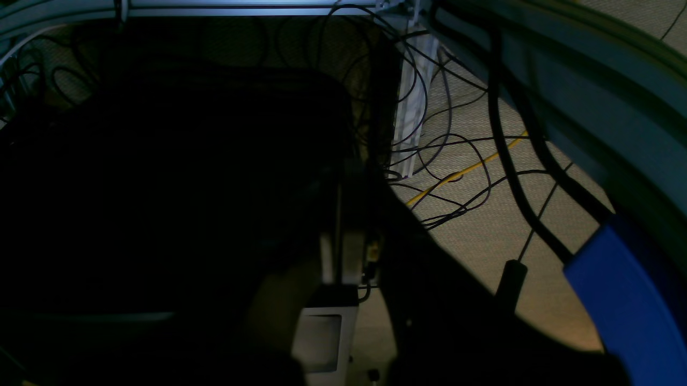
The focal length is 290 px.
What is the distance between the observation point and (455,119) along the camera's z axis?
67.7cm

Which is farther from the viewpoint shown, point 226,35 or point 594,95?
point 226,35

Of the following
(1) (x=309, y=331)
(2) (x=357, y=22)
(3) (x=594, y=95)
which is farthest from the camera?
(2) (x=357, y=22)

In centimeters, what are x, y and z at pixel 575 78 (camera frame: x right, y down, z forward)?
(12.6, -6.6, 16.1)

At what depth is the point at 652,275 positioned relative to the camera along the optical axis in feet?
0.383

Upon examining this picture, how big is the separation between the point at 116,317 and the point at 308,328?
0.532 ft

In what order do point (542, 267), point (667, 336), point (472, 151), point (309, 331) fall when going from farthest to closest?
point (542, 267), point (472, 151), point (309, 331), point (667, 336)

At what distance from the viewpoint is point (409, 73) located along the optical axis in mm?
542

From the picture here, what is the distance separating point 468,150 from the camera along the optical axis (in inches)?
28.78

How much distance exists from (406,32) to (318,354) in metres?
0.501

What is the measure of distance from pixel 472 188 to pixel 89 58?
920 millimetres

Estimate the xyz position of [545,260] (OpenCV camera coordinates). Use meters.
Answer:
(0.697, 0.227, 1.029)

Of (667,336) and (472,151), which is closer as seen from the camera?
(667,336)

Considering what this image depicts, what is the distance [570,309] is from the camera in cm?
122.7

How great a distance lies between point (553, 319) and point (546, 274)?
35.3 cm

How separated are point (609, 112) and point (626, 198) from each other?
44 millimetres

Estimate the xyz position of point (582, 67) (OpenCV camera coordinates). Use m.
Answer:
(0.127, -0.070, 0.157)

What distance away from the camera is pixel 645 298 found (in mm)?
118

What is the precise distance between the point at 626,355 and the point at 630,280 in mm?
35

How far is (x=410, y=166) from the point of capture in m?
0.702

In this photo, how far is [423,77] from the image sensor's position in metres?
0.547

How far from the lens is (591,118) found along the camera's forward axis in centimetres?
15.4

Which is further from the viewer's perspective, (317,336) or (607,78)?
(317,336)
